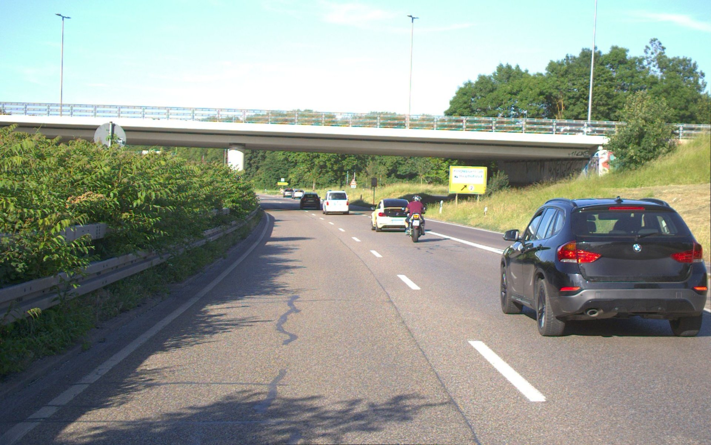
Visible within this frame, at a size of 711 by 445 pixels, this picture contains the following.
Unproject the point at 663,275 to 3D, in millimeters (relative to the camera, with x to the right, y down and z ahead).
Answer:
(3142, 579, 12834)

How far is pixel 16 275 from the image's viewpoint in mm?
10444

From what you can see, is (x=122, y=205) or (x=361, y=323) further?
(x=122, y=205)

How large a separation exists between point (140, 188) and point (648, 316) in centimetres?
723

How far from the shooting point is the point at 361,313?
17022 mm

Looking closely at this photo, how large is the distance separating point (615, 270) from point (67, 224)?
17.5 feet

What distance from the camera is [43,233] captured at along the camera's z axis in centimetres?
1131

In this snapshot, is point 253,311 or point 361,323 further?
point 253,311

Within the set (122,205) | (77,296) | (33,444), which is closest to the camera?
(33,444)

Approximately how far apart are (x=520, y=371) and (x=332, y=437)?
3593mm

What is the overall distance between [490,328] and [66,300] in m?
5.36

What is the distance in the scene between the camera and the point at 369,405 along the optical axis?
31.0ft

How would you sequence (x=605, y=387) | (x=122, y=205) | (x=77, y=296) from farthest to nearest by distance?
1. (x=122, y=205)
2. (x=77, y=296)
3. (x=605, y=387)

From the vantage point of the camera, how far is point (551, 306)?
14252 millimetres

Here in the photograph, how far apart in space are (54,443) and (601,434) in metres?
3.51

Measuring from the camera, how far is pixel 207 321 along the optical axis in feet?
51.9

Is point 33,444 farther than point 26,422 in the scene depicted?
No

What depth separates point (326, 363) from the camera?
11.9 metres

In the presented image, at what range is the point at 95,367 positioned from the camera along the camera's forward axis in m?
11.5

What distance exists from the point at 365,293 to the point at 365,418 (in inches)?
452

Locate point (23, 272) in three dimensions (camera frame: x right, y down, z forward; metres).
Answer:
(-2.73, 0.45, 10.49)

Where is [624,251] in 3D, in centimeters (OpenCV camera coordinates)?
(271, 34, 1267)

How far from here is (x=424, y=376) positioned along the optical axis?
10.9 meters
